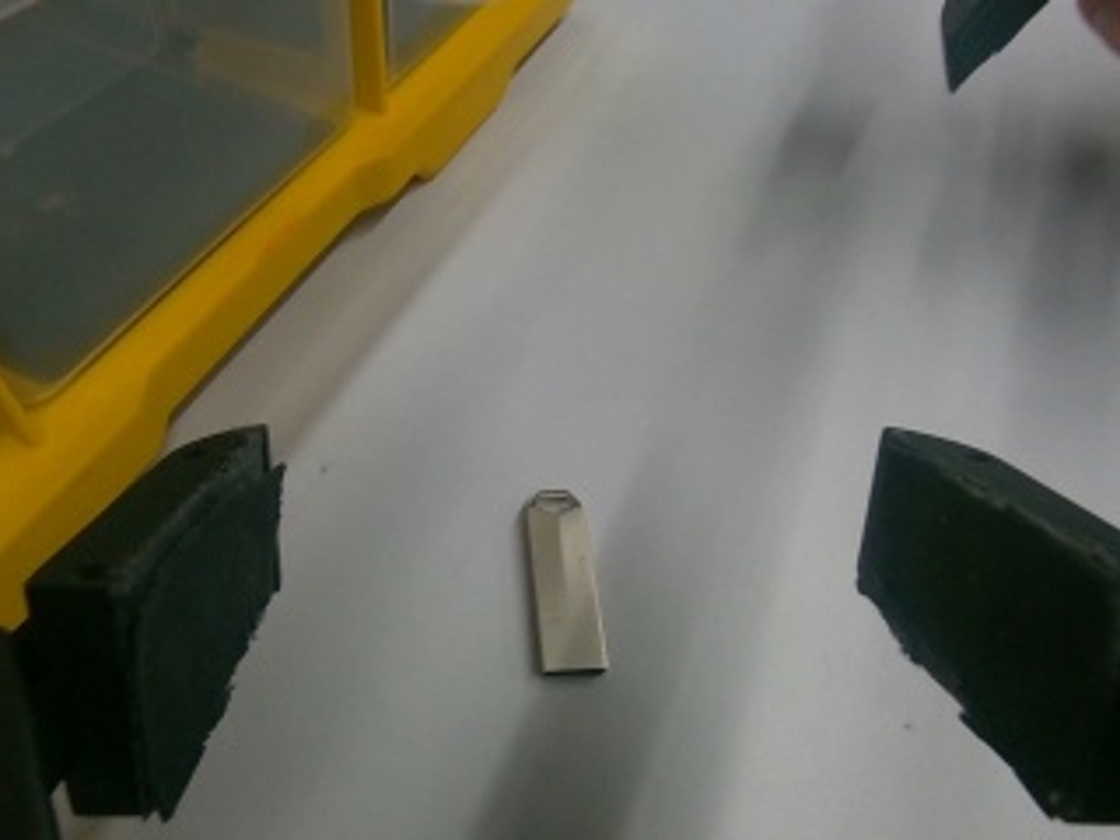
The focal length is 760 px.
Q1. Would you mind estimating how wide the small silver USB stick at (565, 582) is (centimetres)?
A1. 1.2 centimetres

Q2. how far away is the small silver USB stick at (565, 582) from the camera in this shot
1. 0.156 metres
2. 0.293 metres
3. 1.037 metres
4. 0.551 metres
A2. 1

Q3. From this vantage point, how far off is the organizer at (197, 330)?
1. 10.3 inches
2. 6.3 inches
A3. 2

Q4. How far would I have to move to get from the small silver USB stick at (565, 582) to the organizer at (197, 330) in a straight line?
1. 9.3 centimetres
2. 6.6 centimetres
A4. 1

